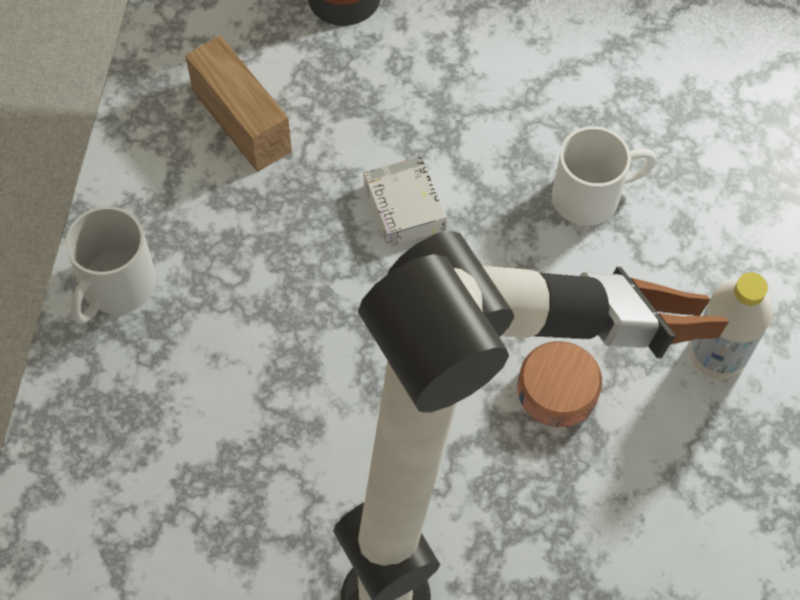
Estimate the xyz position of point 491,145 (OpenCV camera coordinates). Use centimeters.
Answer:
(10.4, -17.5, 161.3)

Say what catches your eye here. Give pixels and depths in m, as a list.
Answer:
- mug (596, 166): 1.588 m
- block (239, 103): 1.551 m

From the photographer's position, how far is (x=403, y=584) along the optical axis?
3.899 feet

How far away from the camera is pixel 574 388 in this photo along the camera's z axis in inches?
56.76

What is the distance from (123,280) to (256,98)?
0.257 meters

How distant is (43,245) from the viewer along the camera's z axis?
232.7 centimetres

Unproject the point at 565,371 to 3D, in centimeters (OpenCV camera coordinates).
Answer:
(16.9, 7.3, 145.0)

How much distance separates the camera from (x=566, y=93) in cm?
164.6

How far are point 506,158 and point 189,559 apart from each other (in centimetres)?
56.8

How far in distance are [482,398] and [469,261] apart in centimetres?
49.4

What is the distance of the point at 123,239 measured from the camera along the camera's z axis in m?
1.522

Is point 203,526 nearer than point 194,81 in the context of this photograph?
Yes

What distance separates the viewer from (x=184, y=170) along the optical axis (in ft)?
5.227

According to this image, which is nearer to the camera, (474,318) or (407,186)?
(474,318)

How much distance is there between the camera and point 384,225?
1532mm

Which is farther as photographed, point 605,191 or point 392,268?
point 605,191

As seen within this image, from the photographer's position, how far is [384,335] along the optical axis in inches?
33.28

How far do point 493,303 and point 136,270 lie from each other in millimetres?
582
